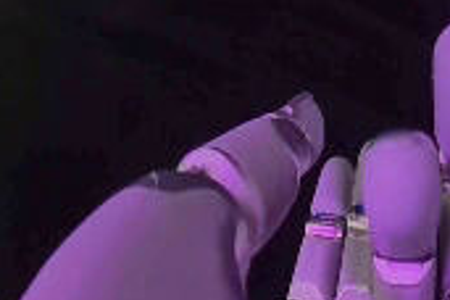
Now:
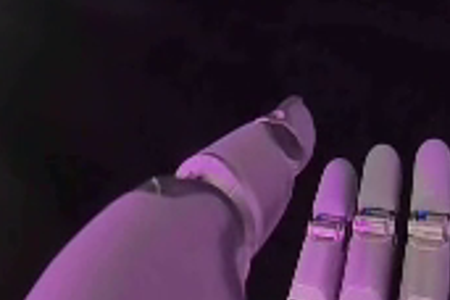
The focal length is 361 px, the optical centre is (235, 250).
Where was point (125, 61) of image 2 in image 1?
[86, 103]
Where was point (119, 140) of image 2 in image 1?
[72, 178]
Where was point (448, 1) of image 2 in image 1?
[392, 92]
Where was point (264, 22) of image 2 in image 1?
[221, 89]
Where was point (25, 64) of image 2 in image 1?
out of view
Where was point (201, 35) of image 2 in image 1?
[161, 92]
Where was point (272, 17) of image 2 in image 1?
[229, 85]
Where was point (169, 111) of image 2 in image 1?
[123, 158]
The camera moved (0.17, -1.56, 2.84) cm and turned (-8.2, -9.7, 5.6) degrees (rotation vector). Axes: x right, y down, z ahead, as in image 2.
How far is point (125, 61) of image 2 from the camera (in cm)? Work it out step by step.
Same point in image 1: (86, 103)
Lens distortion: too large to triangulate
Depth ≈ 65.7 cm
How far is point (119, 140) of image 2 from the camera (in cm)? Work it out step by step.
Same point in image 1: (72, 178)
Lens distortion: too large to triangulate
Depth ≈ 63.9 cm
